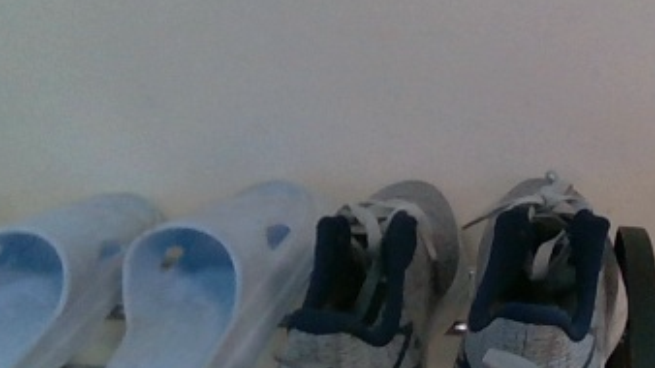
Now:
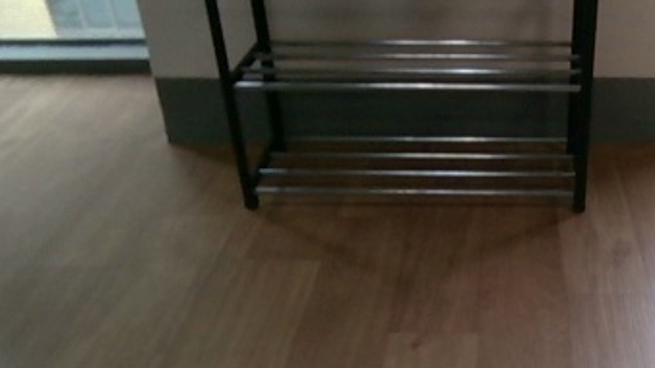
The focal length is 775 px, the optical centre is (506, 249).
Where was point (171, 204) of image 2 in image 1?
hidden
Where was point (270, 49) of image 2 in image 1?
hidden
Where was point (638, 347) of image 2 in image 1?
hidden
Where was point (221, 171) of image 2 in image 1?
hidden
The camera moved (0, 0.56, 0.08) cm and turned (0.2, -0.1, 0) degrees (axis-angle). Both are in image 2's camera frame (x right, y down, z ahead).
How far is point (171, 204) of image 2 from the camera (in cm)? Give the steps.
Match in image 1: hidden, so can't triangulate
Estimated depth ≈ 119.3 cm
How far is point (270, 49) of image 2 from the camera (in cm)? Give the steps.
Match in image 1: hidden, so can't triangulate
Estimated depth ≈ 127.7 cm
